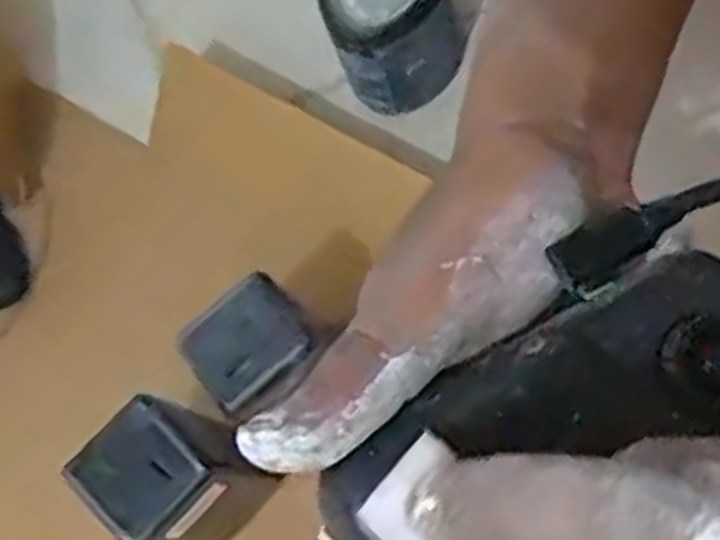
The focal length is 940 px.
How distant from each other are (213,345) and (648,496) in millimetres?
349

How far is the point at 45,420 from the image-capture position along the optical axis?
0.645 metres

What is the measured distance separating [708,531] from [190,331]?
1.193 ft

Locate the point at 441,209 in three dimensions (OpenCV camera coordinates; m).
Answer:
(0.020, -0.015, 0.221)

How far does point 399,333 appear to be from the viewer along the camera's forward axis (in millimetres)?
201

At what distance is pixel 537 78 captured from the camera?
0.263m

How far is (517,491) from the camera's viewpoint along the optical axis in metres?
0.156

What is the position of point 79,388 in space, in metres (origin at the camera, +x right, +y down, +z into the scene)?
(-0.175, 0.073, 0.646)

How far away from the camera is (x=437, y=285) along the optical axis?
20.6 centimetres

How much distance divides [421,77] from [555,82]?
0.329m

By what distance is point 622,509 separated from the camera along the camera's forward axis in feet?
0.464

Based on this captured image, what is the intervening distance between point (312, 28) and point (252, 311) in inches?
21.75

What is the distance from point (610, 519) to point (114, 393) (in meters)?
0.542

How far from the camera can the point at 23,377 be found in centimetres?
64.3

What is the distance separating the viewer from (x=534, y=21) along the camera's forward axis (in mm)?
284

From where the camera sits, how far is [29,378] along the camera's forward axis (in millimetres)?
643

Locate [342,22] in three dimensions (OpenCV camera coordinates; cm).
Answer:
(-0.9, -14.7, 54.8)

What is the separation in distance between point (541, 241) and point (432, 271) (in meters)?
0.028
